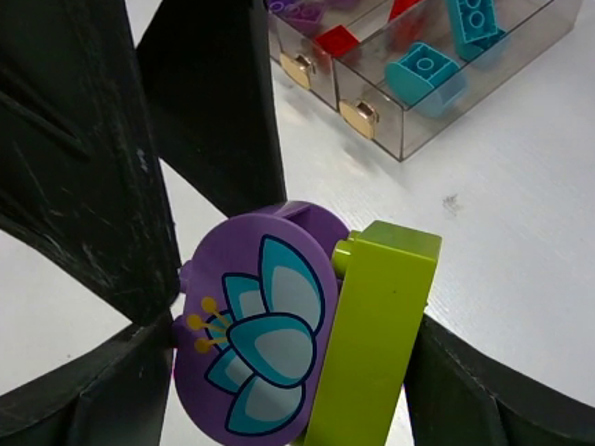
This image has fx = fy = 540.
Where along the depth axis is the spot at x=586, y=284, counting from the camera? (Unit: metres)

0.377 meters

Hey, which is nearer the camera, the spot at x=69, y=50 or the spot at x=73, y=328?

The spot at x=69, y=50

Is the spot at x=497, y=412 out past 0.06 meters from the camera?

Yes

Distance, the spot at x=69, y=50 to the spot at x=86, y=64? (Unit: metres)

0.004 meters

the spot at x=190, y=393 or the spot at x=302, y=90 nearer to camera

The spot at x=190, y=393

dist the spot at x=190, y=393 to the spot at x=497, y=412? (Unit: metres)

0.086 meters

What is the depth value of the spot at x=86, y=64? (Unit: metres)

0.094 meters

If you stretched a string from the spot at x=586, y=284 straight to the spot at x=302, y=90, how long would it be? (Unit: metres)

0.292 meters

